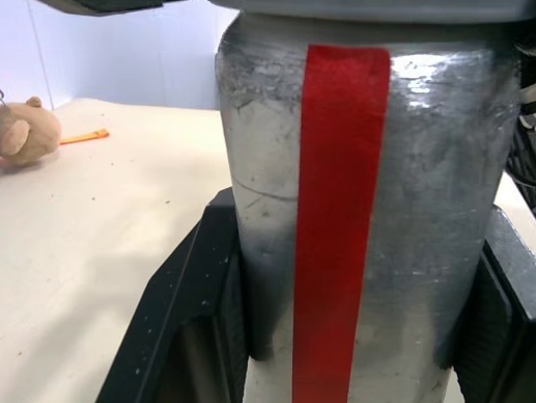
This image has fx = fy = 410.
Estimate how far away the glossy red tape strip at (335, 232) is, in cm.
5.7
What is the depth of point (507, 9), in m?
0.054
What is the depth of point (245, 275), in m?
0.070
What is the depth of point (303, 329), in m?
0.064
